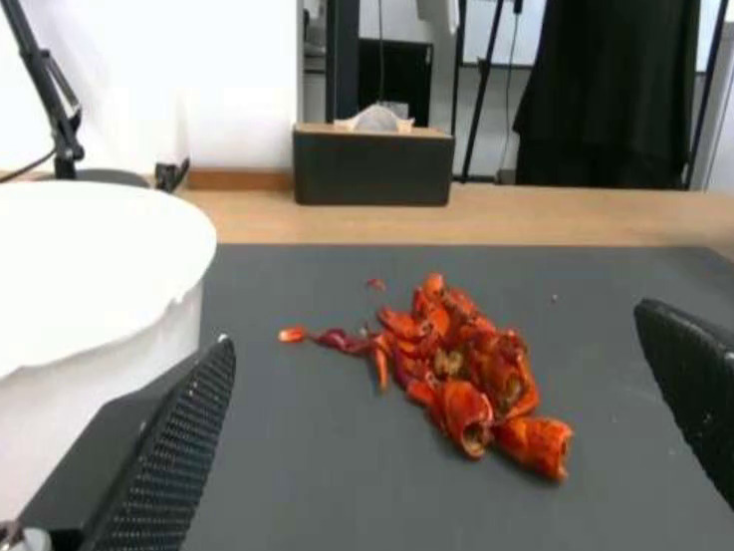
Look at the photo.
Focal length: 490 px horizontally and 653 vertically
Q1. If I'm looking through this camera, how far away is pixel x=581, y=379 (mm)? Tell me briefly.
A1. Measured from the camera, pixel x=581, y=379 is 372 millimeters away.

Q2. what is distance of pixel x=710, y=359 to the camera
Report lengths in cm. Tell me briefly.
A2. Measured from the camera, pixel x=710, y=359 is 9 centimeters away.

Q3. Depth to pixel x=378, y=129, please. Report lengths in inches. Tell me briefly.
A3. Along the camera's viewing axis, pixel x=378, y=129 is 27 inches out.

